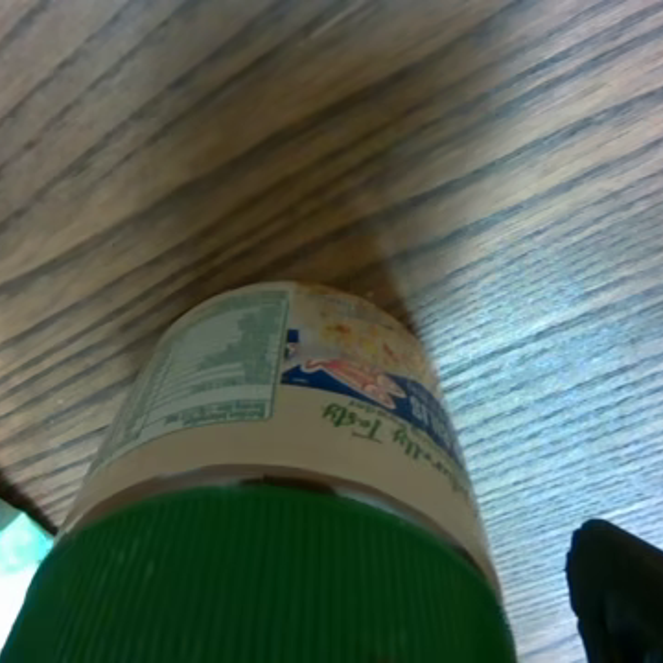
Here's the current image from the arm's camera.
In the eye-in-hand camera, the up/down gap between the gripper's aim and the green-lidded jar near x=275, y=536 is 1 inch up.
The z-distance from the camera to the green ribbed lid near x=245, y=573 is 2 inches.
